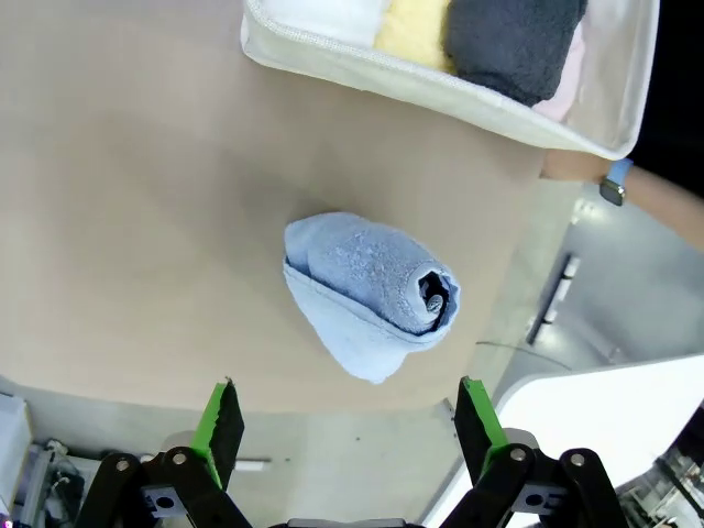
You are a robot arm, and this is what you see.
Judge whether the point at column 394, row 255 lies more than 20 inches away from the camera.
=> Nope
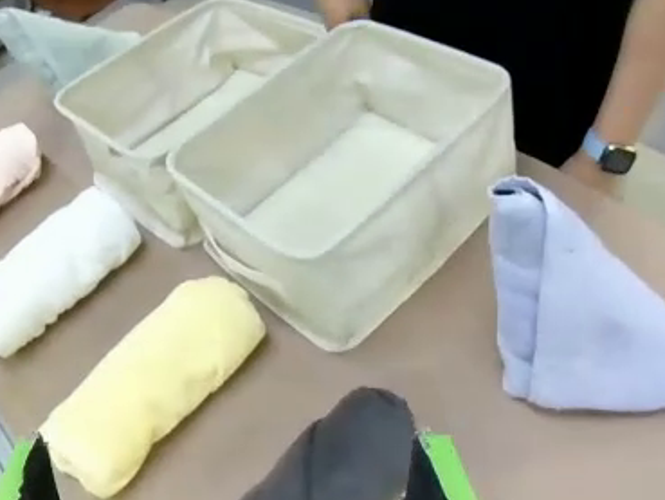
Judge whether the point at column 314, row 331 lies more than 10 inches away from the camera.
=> Yep
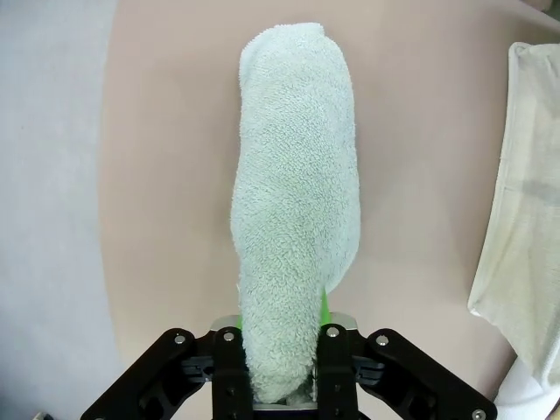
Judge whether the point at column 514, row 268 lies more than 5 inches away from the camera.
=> Yep
